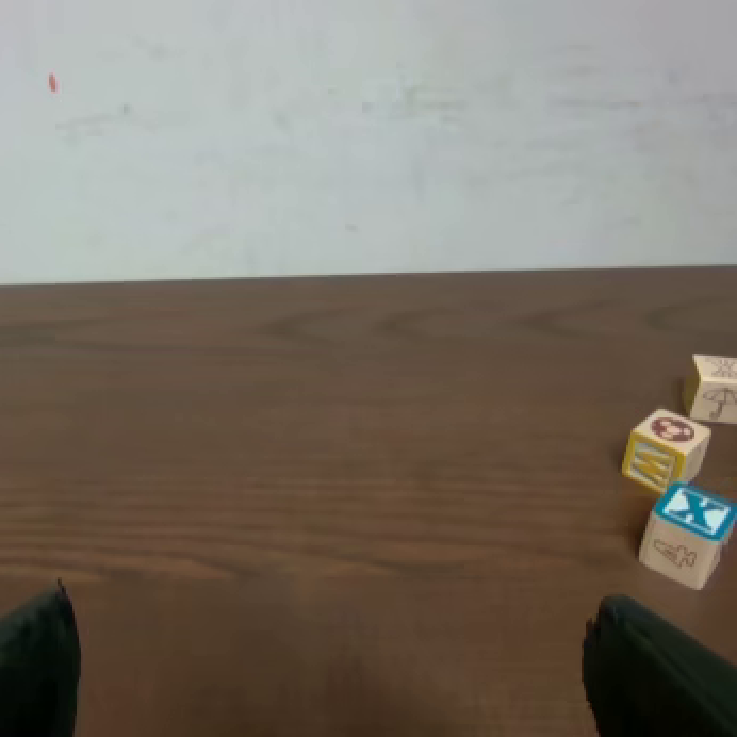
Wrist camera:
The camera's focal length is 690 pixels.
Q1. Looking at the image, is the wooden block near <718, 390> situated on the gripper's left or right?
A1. right

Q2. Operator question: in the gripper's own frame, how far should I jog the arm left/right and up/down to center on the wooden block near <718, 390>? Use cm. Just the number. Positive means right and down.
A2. [22.2, 10.5]

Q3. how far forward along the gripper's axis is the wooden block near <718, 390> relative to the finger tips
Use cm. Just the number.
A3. 28.5

